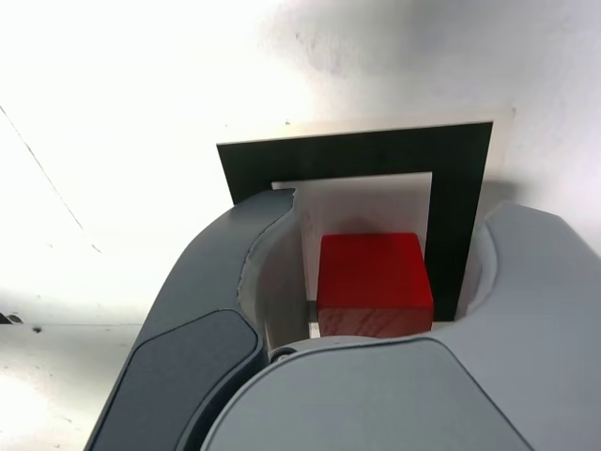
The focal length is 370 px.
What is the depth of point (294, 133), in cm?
13.2
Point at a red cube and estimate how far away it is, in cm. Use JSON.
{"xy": [374, 293], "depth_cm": 12.7}
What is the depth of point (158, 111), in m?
0.132
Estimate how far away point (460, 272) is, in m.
0.164
